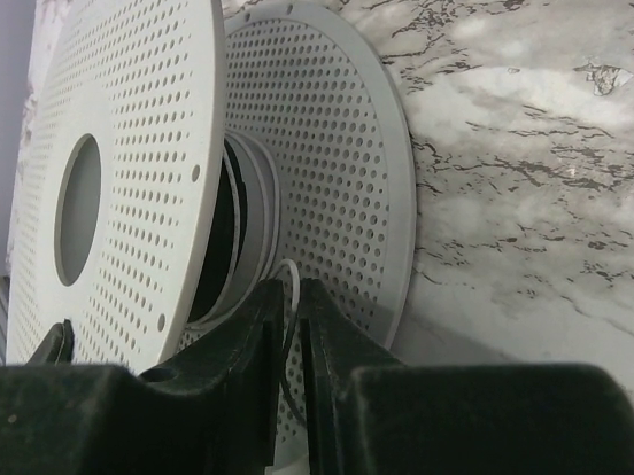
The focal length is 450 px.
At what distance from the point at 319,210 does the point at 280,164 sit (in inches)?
1.13

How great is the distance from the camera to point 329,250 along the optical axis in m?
0.155

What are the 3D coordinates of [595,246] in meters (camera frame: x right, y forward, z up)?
(0.064, 0.103, -0.002)

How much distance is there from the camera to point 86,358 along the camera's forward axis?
0.130 metres

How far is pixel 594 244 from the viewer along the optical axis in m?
0.104

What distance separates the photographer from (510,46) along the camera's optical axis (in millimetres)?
119

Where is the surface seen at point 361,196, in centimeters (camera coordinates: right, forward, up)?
(1.4, 14.7, 1.3)

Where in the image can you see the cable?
(295,295)

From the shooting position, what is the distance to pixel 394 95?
14.2 cm

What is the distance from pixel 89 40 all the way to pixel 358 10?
0.102 metres

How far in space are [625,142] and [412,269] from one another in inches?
2.48

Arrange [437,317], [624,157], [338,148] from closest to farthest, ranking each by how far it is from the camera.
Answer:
[624,157], [437,317], [338,148]

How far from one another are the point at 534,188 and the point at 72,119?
0.167 m

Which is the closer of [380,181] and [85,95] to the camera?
[380,181]

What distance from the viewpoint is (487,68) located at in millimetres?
123

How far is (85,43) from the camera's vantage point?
170 mm

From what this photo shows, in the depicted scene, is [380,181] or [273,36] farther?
[273,36]

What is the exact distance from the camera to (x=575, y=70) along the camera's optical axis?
10.7 cm
